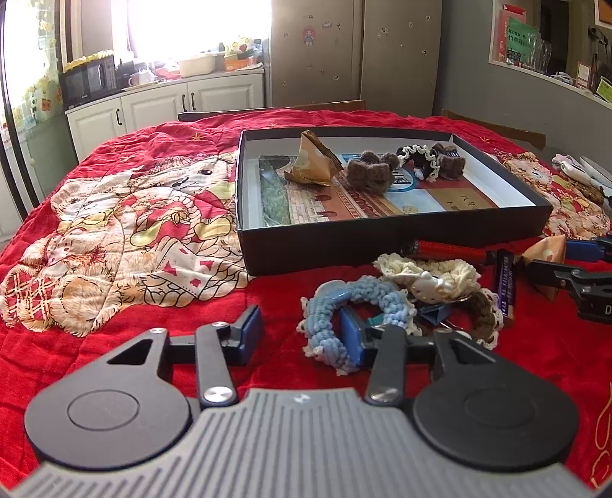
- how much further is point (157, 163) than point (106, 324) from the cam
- 20.0cm behind.
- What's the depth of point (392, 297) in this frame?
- Around 15.3cm.
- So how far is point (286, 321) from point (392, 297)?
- Roughly 6.5cm in a straight line.
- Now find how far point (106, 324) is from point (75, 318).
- Somewhere around 3.3cm.
